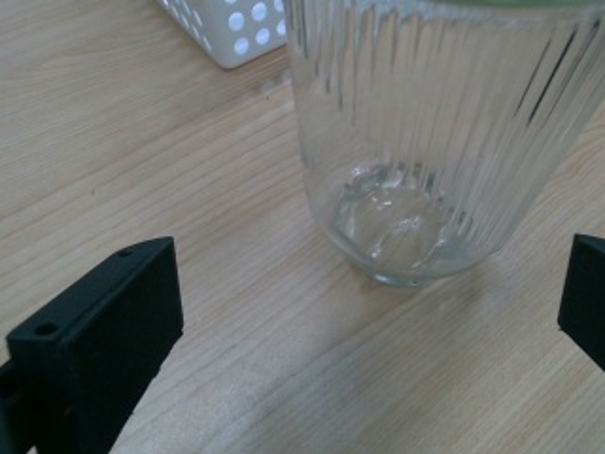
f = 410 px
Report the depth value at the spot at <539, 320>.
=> 0.154 m
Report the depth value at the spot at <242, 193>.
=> 0.196 m
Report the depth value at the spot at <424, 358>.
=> 0.150 m
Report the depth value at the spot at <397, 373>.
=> 0.148 m
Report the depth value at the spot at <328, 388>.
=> 0.148 m
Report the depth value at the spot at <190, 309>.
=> 0.168 m
